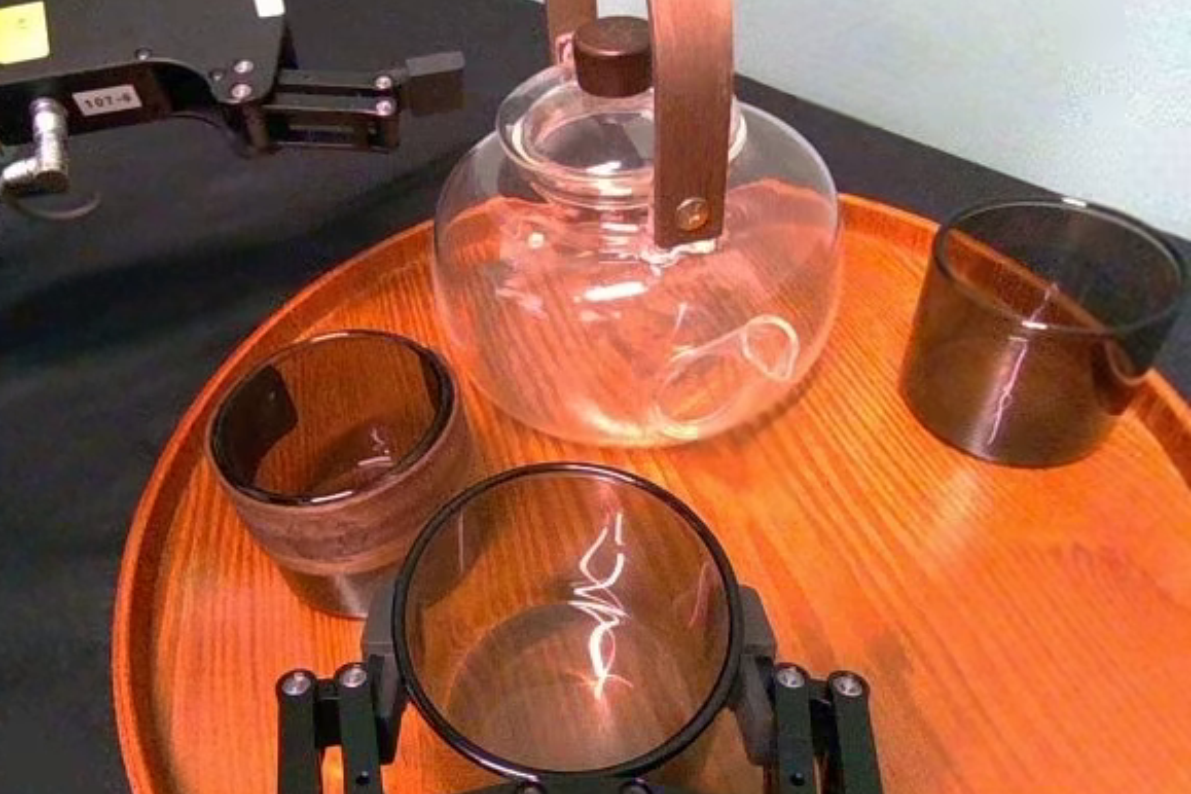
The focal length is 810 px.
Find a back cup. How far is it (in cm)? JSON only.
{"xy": [1035, 328], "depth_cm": 21.6}
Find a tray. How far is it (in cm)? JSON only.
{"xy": [945, 626], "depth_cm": 21.8}
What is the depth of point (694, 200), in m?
0.208
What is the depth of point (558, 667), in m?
0.195
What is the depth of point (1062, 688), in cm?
20.2
